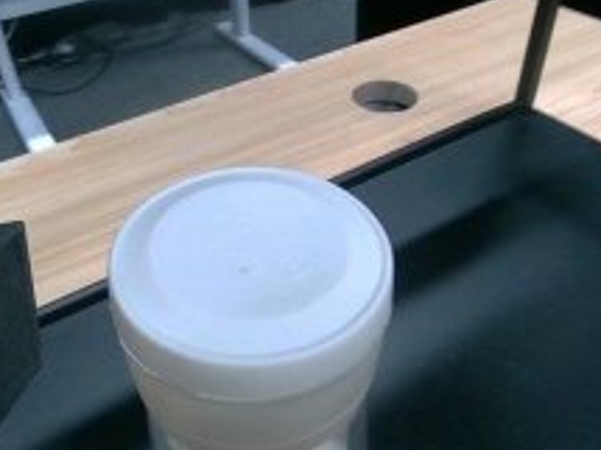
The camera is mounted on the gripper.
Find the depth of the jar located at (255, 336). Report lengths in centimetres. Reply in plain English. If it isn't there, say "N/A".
Close to 10.4 cm.
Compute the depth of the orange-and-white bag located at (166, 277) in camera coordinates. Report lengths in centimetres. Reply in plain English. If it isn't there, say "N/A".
N/A
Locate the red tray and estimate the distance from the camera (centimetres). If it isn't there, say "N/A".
N/A
